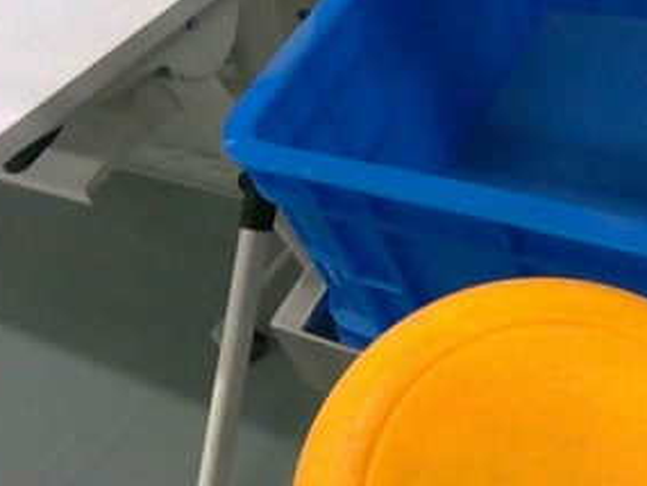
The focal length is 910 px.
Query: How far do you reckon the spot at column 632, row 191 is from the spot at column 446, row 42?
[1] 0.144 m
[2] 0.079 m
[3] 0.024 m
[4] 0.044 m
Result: 1
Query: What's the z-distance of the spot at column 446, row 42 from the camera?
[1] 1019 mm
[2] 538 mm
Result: 2
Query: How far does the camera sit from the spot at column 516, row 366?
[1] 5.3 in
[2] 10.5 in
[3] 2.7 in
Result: 3
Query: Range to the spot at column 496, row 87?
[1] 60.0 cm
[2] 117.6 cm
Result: 1
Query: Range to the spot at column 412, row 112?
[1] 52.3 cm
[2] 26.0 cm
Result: 1
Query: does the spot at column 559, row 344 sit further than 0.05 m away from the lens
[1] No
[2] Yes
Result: 2
